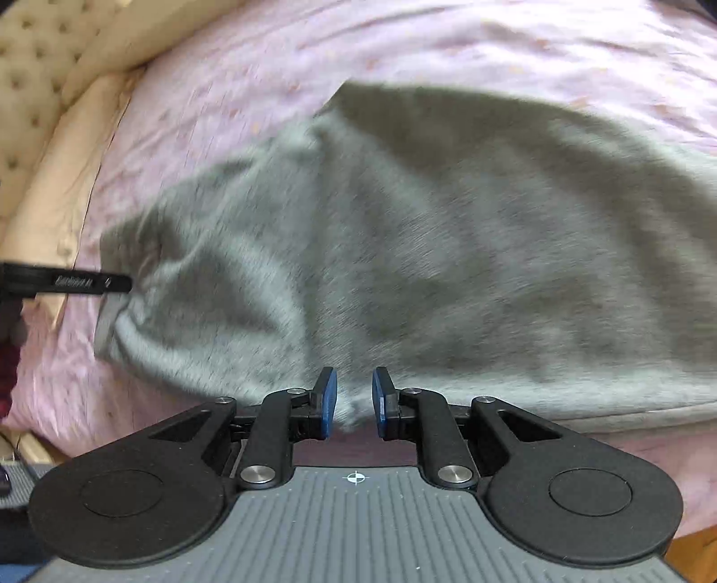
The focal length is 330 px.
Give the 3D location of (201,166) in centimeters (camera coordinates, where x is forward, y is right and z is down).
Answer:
(31.3, -16.5, -14.4)

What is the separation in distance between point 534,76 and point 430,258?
18.7cm

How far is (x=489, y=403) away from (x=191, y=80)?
1.956 ft

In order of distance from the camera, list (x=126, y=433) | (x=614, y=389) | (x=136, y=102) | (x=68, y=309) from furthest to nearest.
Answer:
(x=136, y=102), (x=68, y=309), (x=126, y=433), (x=614, y=389)

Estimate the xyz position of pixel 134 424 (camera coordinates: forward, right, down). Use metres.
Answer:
(0.269, -0.226, 0.128)

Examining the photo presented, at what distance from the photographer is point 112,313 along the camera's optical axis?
10.42 inches

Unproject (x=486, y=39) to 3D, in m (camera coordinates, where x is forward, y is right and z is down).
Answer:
(0.221, 0.122, -0.240)

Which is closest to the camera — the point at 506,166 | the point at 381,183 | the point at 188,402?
the point at 506,166

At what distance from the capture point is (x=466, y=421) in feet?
0.287

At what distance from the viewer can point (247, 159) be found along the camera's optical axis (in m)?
0.241

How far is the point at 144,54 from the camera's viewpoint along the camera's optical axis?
52.4 cm

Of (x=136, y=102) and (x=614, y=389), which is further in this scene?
(x=136, y=102)

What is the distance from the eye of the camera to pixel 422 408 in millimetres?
88

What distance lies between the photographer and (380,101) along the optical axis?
0.220 metres

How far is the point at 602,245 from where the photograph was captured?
0.152m

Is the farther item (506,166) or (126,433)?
(126,433)

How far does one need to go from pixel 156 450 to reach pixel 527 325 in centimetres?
17.5

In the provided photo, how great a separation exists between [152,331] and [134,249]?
86 mm

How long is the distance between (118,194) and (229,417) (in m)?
0.494

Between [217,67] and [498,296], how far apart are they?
505 millimetres

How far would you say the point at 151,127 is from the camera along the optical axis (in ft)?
1.373

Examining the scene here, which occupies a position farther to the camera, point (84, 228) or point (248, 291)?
point (84, 228)

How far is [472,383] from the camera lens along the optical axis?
0.557 feet
